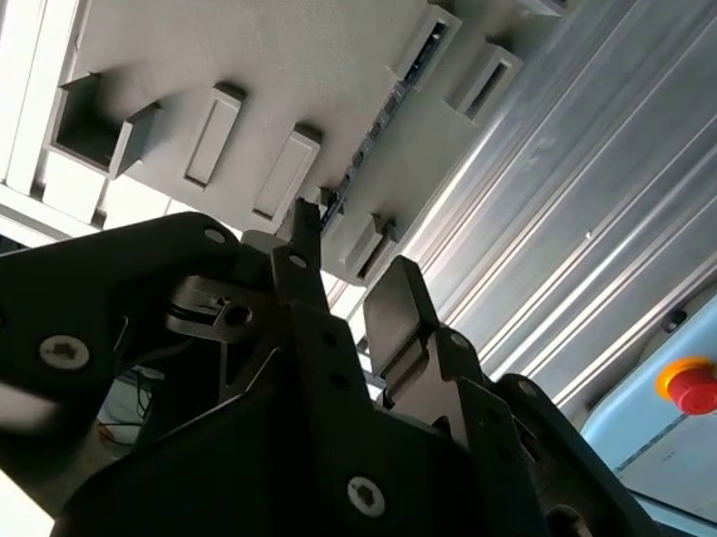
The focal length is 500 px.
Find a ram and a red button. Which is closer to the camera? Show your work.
Ram: at (378, 124), depth ≈ 27.0 cm
Red button: at (695, 388), depth ≈ 30.1 cm
Compare the depths: 27.0 < 30.1
Closer to the camera: ram
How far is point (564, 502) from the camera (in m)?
0.102
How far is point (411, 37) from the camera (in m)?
0.244
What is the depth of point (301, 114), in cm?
27.1
